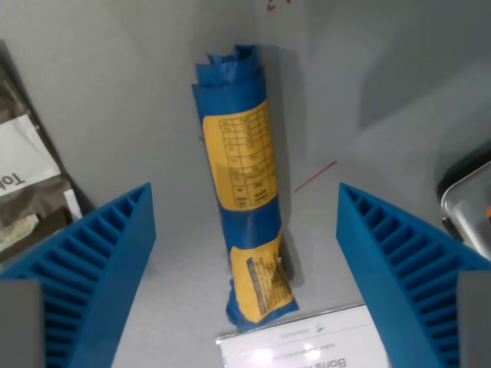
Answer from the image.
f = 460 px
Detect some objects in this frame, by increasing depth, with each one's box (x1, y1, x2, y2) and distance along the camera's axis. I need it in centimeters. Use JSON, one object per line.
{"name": "blue cylindrical package", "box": [193, 46, 298, 330], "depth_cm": 20.7}
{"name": "metal tin", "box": [441, 162, 491, 259], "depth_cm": 24.4}
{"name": "brown food packet", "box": [0, 65, 81, 229], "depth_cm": 25.5}

